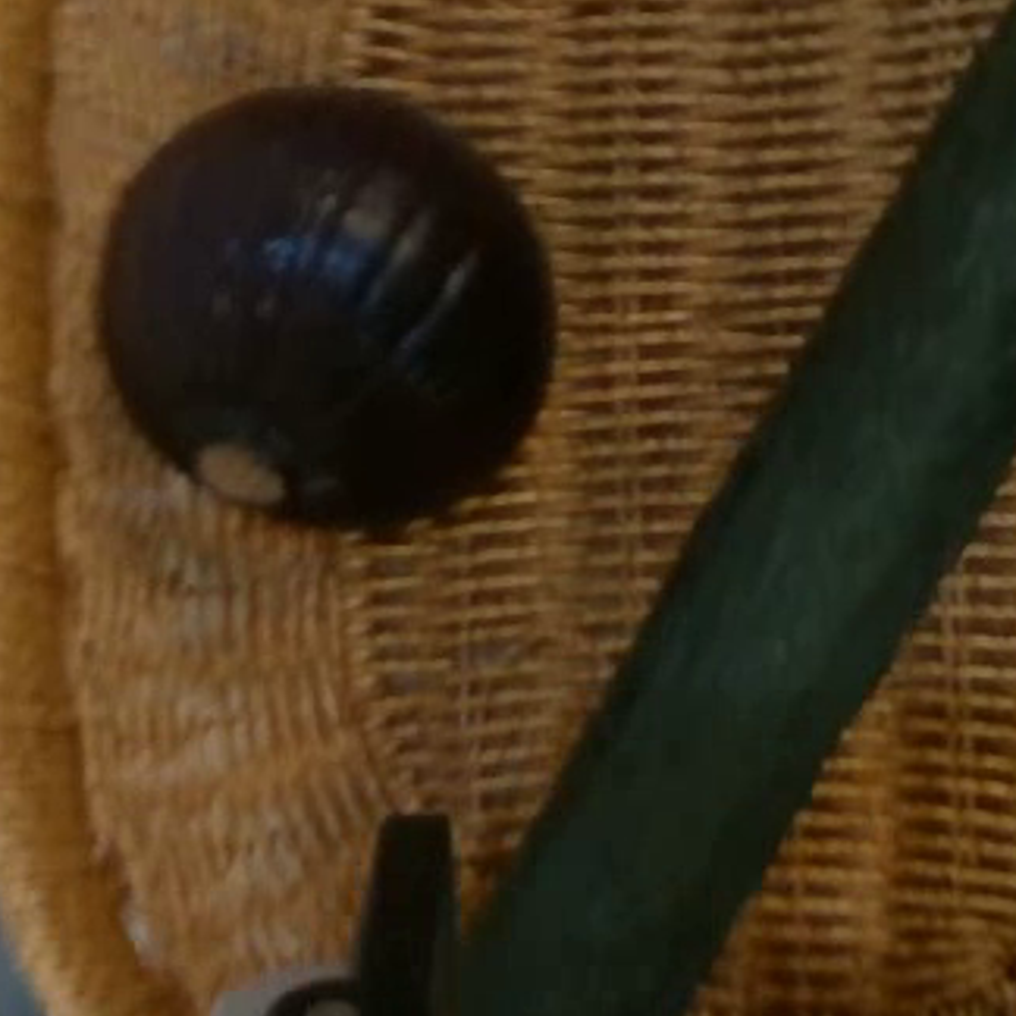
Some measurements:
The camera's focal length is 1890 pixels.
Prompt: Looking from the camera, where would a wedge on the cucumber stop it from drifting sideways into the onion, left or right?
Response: Left

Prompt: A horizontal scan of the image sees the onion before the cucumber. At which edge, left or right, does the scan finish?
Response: Right

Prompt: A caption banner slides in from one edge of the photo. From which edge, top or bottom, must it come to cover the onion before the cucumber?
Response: Top

